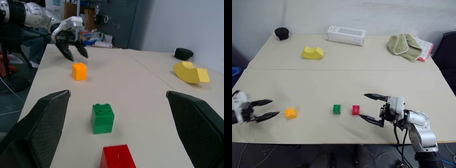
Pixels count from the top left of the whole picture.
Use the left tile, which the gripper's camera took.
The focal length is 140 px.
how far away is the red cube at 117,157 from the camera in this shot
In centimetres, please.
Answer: 15.3
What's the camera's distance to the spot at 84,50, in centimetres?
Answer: 47.0
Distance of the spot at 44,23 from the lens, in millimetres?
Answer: 418
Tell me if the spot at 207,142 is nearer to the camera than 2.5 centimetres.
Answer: no
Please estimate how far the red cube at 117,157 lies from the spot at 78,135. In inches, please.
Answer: 3.3
